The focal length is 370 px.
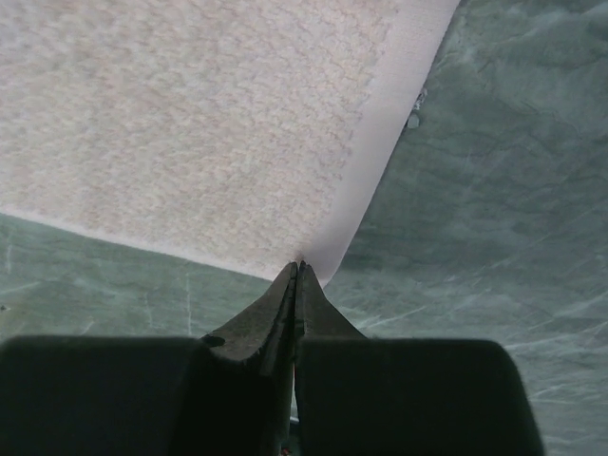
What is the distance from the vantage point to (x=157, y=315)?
0.680ft

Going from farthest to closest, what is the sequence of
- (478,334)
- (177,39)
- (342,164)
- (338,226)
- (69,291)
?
(69,291)
(478,334)
(338,226)
(342,164)
(177,39)

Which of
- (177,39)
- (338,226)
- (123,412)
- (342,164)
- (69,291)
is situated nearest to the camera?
(123,412)

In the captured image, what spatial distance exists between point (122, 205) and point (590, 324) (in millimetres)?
203

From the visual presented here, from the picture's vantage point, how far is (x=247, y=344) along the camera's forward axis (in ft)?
0.238

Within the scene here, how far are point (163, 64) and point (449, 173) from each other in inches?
3.45

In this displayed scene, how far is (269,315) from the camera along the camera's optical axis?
0.302ft

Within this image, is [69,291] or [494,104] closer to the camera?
[494,104]

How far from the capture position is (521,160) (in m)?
0.108

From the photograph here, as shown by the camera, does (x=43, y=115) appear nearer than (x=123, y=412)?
No

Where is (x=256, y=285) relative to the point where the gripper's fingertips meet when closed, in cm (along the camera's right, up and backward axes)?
(-2.0, -0.9, -2.3)

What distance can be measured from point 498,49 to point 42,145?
14.3cm

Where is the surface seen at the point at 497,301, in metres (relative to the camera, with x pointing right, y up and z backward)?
(0.079, -0.032, -0.158)

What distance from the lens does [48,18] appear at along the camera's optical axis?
0.095 meters

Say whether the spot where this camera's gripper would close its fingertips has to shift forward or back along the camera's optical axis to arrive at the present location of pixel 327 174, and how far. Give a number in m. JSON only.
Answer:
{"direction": "back", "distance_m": 0.029}

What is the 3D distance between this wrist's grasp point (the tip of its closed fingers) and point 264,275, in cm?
2.2

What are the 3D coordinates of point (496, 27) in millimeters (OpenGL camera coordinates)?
(42, 45, -84)

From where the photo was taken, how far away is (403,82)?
0.096 m

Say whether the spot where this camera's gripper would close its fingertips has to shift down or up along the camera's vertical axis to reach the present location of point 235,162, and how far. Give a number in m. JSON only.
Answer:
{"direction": "up", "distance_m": 0.039}

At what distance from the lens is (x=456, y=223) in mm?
129

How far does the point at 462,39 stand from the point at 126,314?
210 millimetres

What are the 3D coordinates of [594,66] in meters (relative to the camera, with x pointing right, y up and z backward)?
(0.067, 0.038, -0.087)

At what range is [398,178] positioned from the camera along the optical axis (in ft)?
0.387

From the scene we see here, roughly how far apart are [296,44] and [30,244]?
16.0 cm

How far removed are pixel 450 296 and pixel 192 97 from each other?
0.417ft

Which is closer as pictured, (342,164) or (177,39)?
(177,39)

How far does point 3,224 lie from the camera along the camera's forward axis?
0.163 metres
